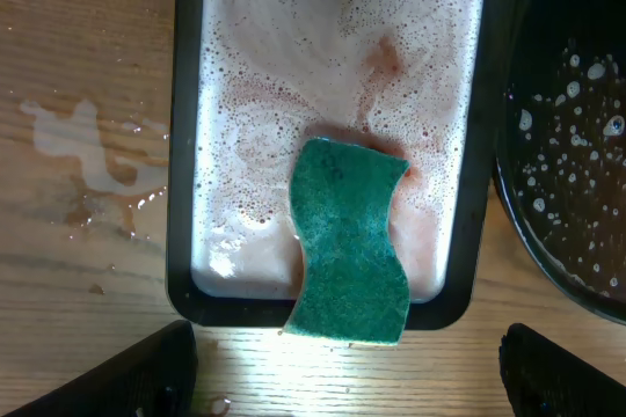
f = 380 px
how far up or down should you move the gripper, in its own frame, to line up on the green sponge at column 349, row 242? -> Down by 0.046 m.
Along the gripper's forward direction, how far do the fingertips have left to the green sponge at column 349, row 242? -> 0.124 m.
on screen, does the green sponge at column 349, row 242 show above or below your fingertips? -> Above.
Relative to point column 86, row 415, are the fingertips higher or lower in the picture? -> Higher.
